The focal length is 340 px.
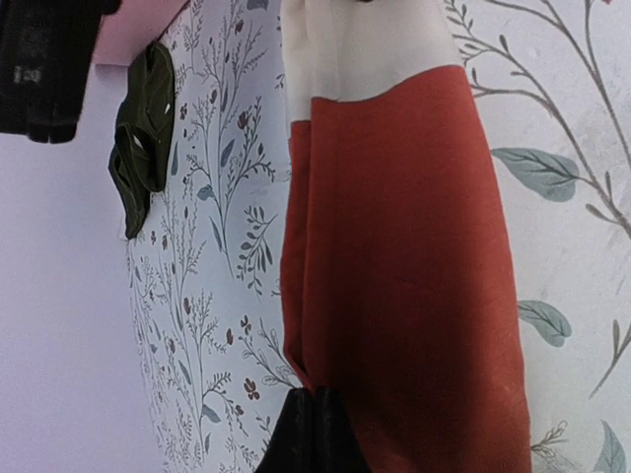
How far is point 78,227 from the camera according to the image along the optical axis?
39.5 centimetres

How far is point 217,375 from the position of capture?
0.239 m

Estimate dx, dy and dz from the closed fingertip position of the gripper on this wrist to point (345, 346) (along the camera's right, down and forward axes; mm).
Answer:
(12, -9, 27)

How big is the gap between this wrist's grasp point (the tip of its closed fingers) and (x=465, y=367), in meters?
0.048

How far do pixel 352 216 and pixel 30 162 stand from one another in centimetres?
47.0

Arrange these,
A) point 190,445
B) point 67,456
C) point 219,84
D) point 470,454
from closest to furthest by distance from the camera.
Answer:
point 470,454
point 219,84
point 190,445
point 67,456

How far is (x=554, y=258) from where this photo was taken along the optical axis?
82mm

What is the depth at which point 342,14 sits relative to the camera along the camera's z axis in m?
0.118

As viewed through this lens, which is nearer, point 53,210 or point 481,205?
point 481,205

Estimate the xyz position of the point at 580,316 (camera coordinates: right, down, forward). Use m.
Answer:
(0.079, 0.025, 0.075)

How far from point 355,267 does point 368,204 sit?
0.076 feet

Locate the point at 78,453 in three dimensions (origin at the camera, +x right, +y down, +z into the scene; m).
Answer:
(-0.355, 0.336, 0.345)

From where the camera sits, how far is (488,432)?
0.279ft

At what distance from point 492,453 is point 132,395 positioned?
512 mm

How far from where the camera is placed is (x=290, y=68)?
13.7 centimetres

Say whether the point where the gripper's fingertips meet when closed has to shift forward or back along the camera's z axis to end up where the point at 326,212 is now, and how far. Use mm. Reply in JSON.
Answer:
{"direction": "forward", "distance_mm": 33}

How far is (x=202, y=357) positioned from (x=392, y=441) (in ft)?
0.634

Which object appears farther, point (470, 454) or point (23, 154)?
point (23, 154)

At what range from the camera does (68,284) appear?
1.247ft

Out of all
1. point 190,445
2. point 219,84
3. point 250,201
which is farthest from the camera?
point 190,445

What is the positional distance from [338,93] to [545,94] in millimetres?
75

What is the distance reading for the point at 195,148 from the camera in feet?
0.830

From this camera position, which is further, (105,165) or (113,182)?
(105,165)

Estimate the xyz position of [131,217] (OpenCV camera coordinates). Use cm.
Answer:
(-22.1, -1.8, 37.0)

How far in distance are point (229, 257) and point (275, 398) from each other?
3.70 inches

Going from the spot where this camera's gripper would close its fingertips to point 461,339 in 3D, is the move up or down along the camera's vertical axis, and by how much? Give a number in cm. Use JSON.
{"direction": "up", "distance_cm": 1.9}

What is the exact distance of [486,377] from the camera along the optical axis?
8.7 cm
